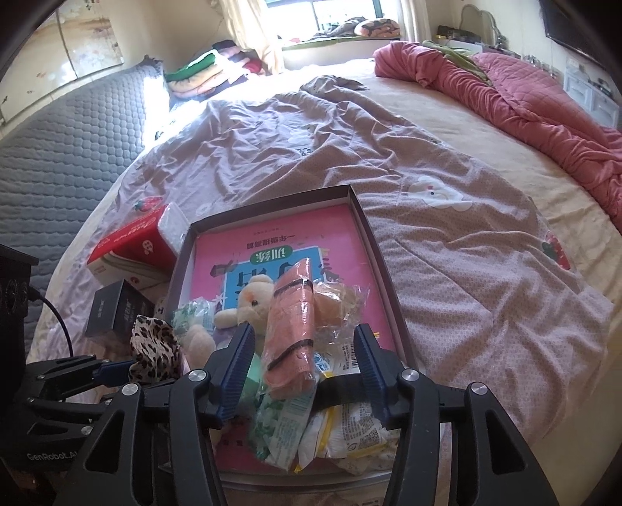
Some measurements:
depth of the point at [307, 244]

276 millimeters

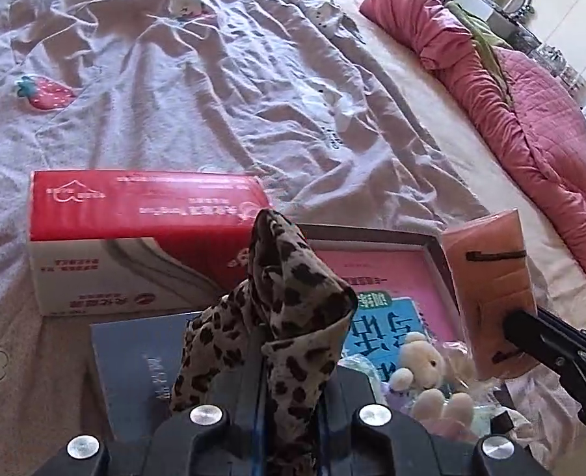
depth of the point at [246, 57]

582 millimeters

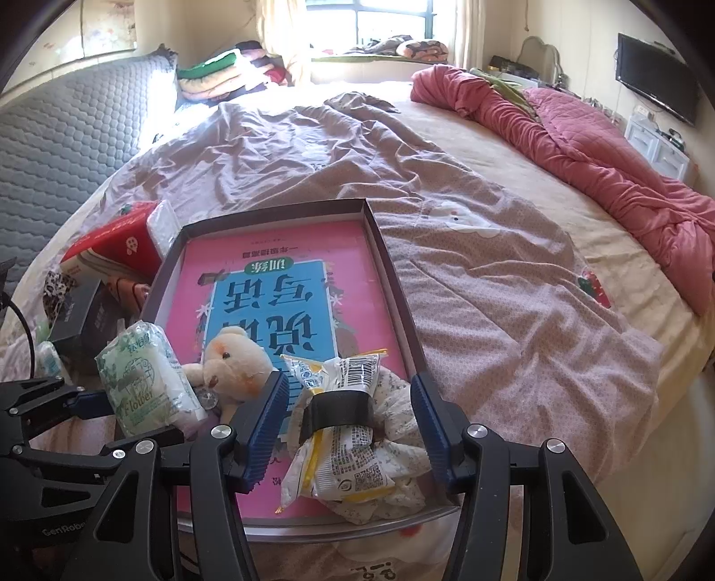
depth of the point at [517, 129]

536 millimeters

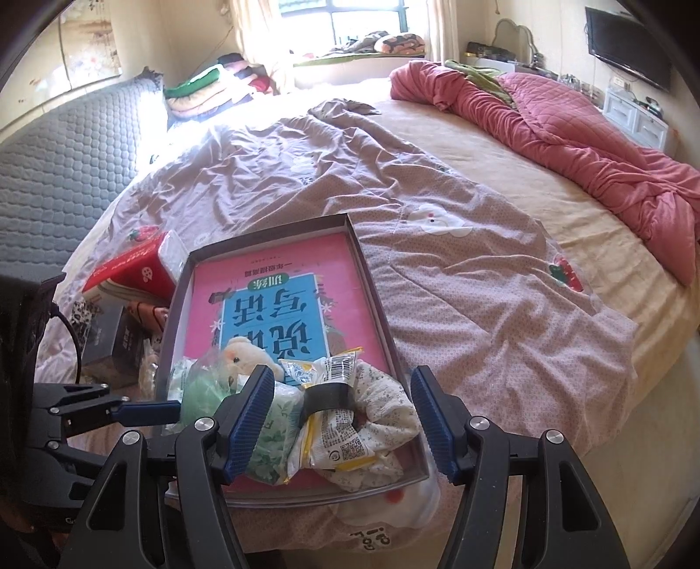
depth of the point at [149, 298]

299 millimeters

